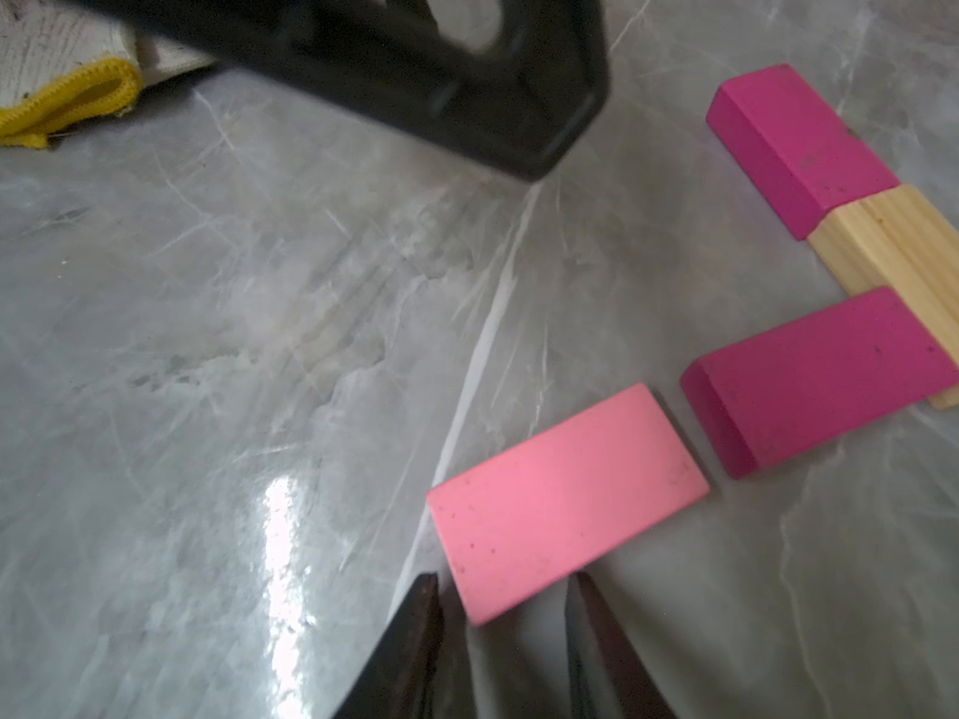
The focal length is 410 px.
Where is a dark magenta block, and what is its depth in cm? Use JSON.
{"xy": [818, 378], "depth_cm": 10.3}
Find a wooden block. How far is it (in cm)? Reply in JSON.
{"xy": [938, 296], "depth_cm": 11.1}
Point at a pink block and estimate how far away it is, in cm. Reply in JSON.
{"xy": [566, 499], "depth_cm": 9.4}
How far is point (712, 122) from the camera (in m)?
0.156
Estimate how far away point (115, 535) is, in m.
0.108
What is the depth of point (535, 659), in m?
0.095
